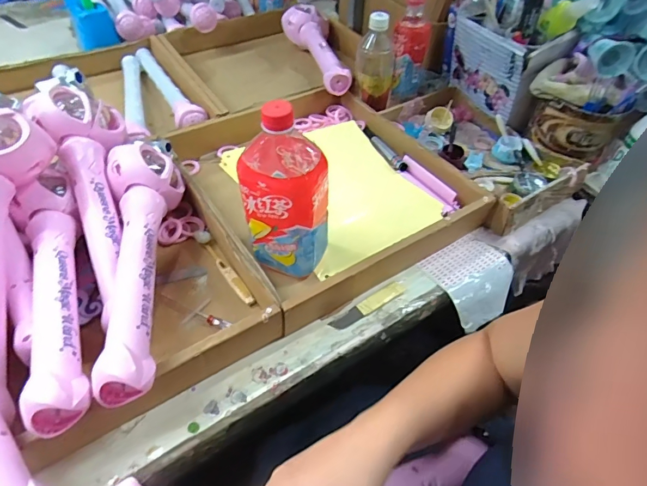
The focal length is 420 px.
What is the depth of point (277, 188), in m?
0.438
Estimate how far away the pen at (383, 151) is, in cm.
71.6
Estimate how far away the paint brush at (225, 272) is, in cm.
54.0
